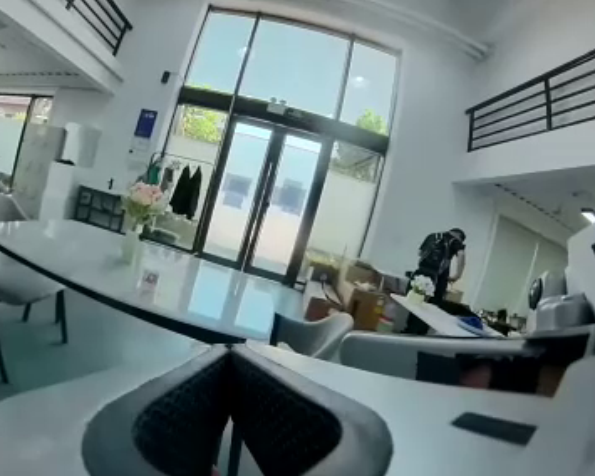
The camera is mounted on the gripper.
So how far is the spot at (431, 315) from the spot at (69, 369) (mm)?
2044 millimeters.
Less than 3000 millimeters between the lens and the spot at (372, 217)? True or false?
False.
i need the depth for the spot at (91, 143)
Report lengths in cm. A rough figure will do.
288 centimeters.
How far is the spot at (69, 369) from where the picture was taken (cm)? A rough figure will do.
88 centimeters.
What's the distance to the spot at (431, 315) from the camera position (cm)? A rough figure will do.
151 centimeters.
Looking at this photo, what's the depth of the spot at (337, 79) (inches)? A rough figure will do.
153 inches.
